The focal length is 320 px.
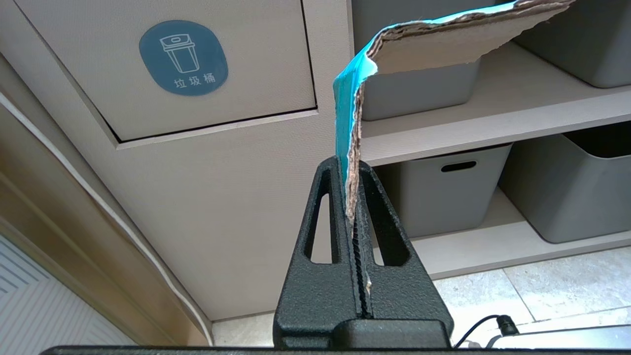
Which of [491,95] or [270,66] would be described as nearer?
[270,66]

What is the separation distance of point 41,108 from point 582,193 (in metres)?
0.956

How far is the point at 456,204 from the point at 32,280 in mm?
812

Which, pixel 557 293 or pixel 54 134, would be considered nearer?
pixel 54 134

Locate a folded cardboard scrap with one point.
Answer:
[434, 45]

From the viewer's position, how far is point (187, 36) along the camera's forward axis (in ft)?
1.233

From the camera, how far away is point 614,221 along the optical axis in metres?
0.756

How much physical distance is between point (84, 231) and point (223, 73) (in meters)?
0.331

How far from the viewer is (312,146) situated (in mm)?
490

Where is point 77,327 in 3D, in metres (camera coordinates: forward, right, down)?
(0.504, -0.371, 0.229)

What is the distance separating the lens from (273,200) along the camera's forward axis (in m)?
0.551

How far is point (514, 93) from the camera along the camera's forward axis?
2.082 ft

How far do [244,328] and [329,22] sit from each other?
0.702 meters

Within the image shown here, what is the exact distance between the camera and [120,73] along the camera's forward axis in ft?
1.301

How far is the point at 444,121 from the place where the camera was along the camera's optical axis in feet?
1.928

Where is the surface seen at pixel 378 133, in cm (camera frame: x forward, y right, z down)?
(58.7, 11.8, -8.8)

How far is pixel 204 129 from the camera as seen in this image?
18.03 inches

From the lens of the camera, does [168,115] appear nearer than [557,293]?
Yes
